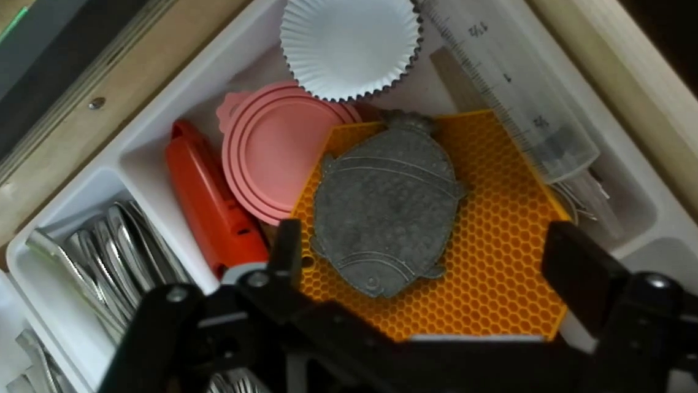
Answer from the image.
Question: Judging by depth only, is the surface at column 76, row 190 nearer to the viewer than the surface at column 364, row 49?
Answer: no

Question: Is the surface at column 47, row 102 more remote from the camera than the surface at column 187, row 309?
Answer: yes

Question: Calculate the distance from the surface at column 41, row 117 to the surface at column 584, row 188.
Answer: around 29.9 cm

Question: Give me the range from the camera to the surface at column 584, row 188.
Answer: around 24.4 cm

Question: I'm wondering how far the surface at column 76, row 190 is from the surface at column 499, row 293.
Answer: around 27.9 cm

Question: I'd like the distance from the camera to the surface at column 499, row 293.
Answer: around 24.6 cm

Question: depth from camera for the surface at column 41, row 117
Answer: around 24.4 cm

